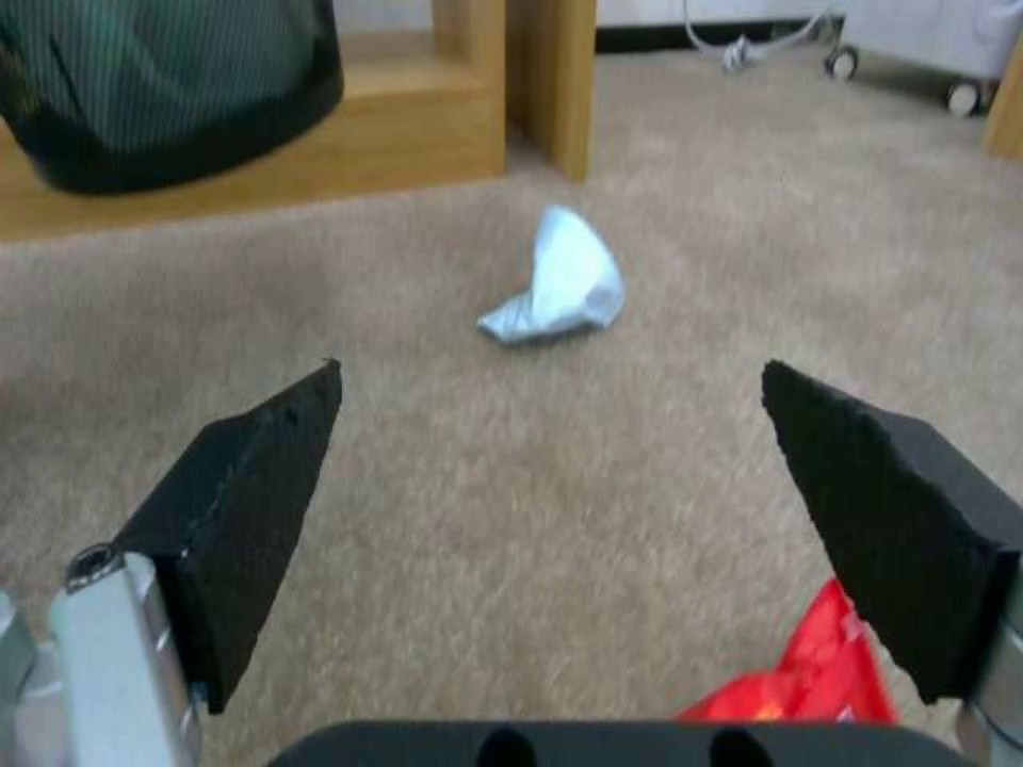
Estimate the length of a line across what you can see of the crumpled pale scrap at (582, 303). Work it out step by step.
Real span ≈ 8.0 cm
Opposite edges: (532, 273), (612, 321)
Span in pixels = √((612 − 532)² + (321 − 273)²) = 93 px
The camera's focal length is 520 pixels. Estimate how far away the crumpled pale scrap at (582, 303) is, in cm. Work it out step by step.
Depth = focal length × real span ÷ span in pixels = 520 × 8.0 ÷ 93 = 44.7 cm
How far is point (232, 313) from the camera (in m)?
0.46
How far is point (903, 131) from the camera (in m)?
0.86
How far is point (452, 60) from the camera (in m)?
0.74
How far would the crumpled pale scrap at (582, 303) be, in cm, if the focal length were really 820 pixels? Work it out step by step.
Depth = focal length × real span ÷ span in pixels = 820 × 8.0 ÷ 93 = 70.5 cm
